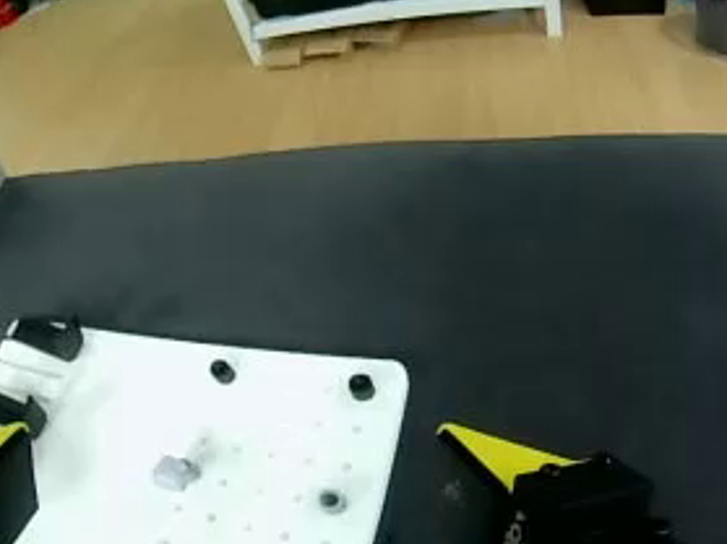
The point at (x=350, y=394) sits 0.28 meters from the camera.
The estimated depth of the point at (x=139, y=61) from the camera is 2.35 meters.
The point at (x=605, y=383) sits 0.26 meters from the camera.
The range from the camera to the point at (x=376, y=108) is 1.70 meters.
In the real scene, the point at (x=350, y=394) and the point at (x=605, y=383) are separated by 0.13 meters, point to point.
